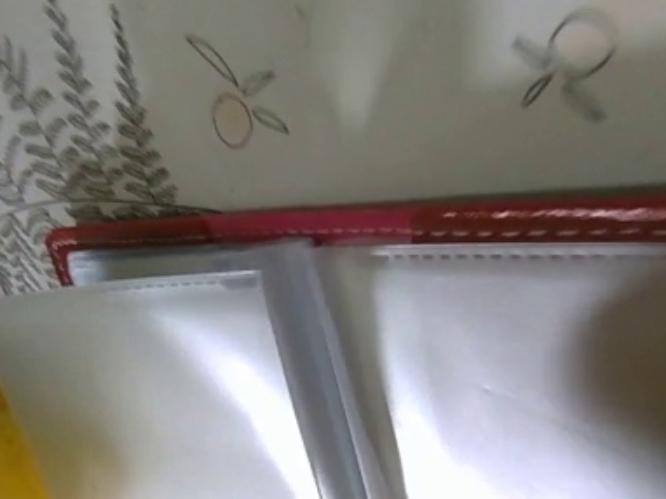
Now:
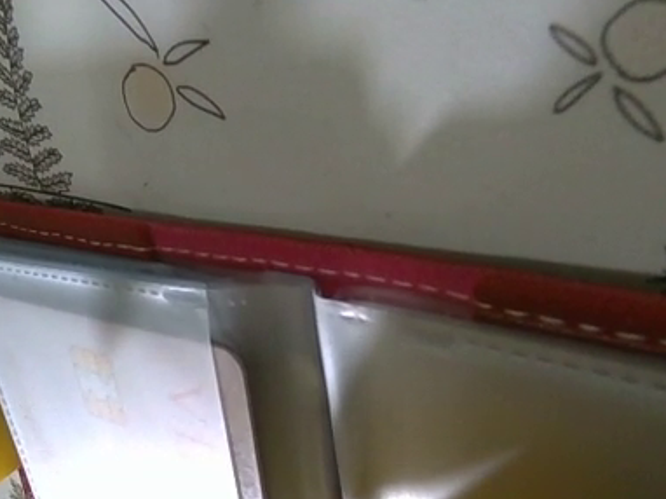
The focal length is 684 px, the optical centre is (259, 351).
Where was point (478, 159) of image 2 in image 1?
[473, 147]
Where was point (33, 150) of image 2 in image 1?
[147, 171]
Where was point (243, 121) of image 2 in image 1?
[301, 133]
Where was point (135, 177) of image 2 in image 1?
[223, 185]
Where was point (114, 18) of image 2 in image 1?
[205, 62]
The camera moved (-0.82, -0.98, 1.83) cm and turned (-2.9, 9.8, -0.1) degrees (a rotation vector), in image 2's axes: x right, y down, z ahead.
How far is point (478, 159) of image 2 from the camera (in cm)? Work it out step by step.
Same point in image 1: (473, 147)
Lens distortion: small
Without the rotation = (473, 147) rotated by (2.9, -9.8, 0.1) degrees = (353, 117)
Parallax in x = 353 − 478 = -125 px
Pixels from centre = 353 − 259 = 94 px
Depth = (focal length × move right − pixels from centre × move ahead) / parallax = (684 × (-0.82) − 94 × 1.83) / (-125) = (-560.88 − 172.02) / (-125) = -732.9 / (-125) = 5.9 cm
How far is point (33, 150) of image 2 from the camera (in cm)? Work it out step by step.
Same point in image 1: (147, 171)
Lens distortion: small
Without the rotation = (147, 171) rotated by (2.9, -9.8, 0.1) degrees = (20, 124)
Parallax in y = 124 − 150 = -26 px
Pixels from centre = 124 − 351 = -227 px
Depth = (focal length × move down − pixels from centre × move ahead) / parallax = (684 × (-0.98) − (-227) × 1.83) / (-26) = (-670.32 − (-415.41)) / (-26) = -254.91 / (-26) = 9.8 cm
